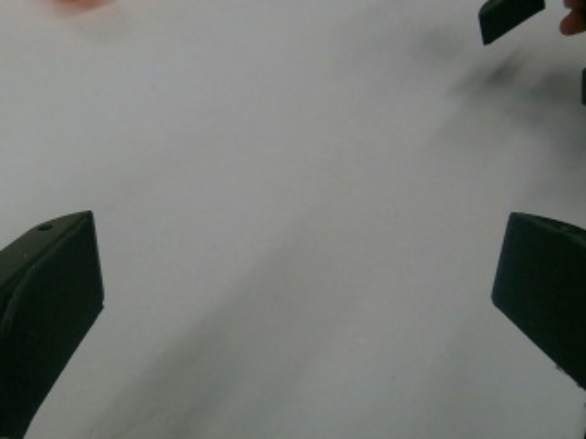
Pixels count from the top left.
How far from the camera would you say point (348,57) is? No need to be exact. Reply in plain English.
=> Point (348,57) has a depth from the camera of 28 cm.
Compute the depth of point (94,406) in camera coordinates. No need to be exact. Reply in plain English.
=> The distance from the camera to point (94,406) is 13 cm.
Is point (321,174) more remote from the camera than point (213,353)?
=> yep
What depth would a depth sensor at the camera report for point (570,68)? No need to be exact. Reply in plain English.
=> The camera sees point (570,68) at a depth of 33 cm.
what's the real distance point (321,174) to point (539,74)
No need to be exact. Reply in plain English.
=> A string stretched from point (321,174) to point (539,74) would measure 22 cm.
